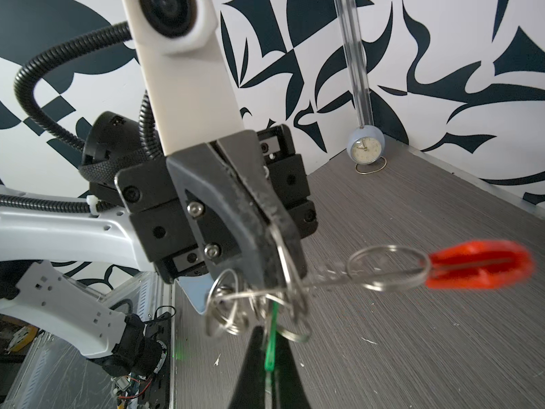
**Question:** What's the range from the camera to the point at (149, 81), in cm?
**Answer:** 10.1

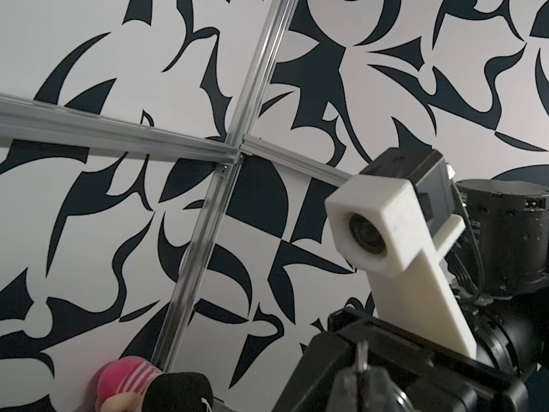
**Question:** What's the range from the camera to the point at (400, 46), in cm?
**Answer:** 71.1

